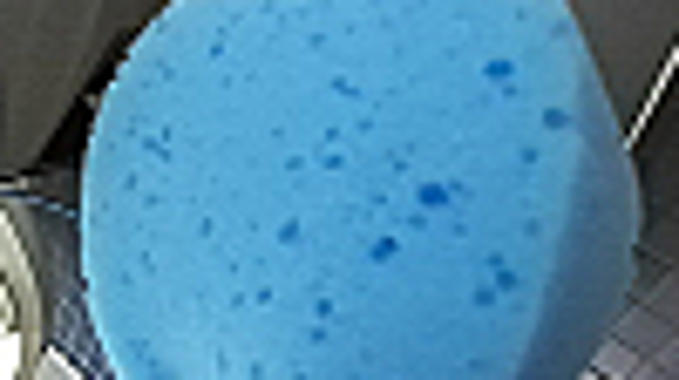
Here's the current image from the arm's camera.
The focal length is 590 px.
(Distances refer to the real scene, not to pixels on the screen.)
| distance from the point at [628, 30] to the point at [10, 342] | 0.68m. |
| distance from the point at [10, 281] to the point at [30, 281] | 0.02m. |
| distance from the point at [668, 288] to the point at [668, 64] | 0.38m. |
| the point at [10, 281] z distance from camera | 0.63m. |
